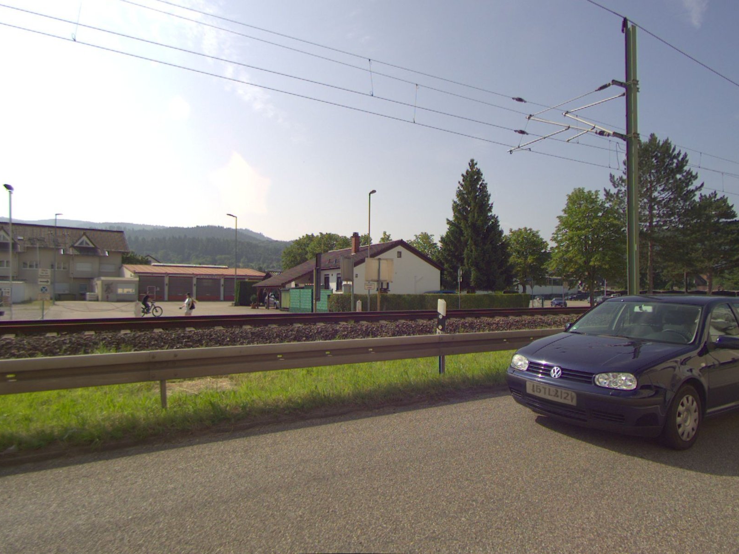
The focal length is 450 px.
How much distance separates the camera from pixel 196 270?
69866mm

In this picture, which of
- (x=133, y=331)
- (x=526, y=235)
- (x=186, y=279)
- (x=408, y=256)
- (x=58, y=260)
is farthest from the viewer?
(x=58, y=260)

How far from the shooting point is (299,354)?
18.7 feet

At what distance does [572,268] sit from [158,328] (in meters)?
44.4

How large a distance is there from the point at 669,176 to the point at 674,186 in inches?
39.2

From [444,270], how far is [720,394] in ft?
124

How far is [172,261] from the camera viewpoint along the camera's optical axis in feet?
251

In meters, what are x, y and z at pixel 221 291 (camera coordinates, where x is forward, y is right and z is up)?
(72.56, -23.98, -2.23)

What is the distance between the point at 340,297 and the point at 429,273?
12.8 meters

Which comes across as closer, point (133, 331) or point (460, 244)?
point (133, 331)

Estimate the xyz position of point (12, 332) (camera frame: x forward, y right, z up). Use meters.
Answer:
(8.15, -6.61, -0.98)

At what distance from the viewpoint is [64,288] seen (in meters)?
70.3

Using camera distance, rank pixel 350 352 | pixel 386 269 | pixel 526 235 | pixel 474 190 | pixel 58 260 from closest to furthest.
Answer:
pixel 350 352 → pixel 386 269 → pixel 474 190 → pixel 526 235 → pixel 58 260

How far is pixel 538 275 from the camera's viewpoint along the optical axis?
51.6 m

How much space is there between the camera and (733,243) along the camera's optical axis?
55068 mm

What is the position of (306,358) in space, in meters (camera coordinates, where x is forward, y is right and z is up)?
(5.68, -0.79, -0.98)

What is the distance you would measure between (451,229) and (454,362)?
1436 inches

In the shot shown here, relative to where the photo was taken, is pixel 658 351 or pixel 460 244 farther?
pixel 460 244

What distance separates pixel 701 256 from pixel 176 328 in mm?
58894

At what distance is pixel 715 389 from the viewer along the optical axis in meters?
4.77

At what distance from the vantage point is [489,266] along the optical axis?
41269mm

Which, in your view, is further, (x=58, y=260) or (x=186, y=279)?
(x=58, y=260)

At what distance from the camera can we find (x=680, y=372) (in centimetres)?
502
